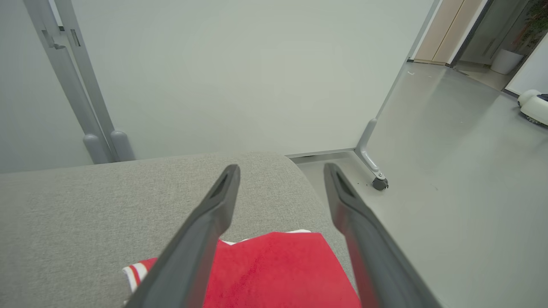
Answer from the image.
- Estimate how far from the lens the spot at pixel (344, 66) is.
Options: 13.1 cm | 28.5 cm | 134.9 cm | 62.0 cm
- 62.0 cm
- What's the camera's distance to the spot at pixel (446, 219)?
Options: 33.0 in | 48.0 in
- 33.0 in
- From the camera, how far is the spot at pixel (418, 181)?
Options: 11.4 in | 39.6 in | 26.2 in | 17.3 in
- 39.6 in
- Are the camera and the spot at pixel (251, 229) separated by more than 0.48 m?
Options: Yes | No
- No
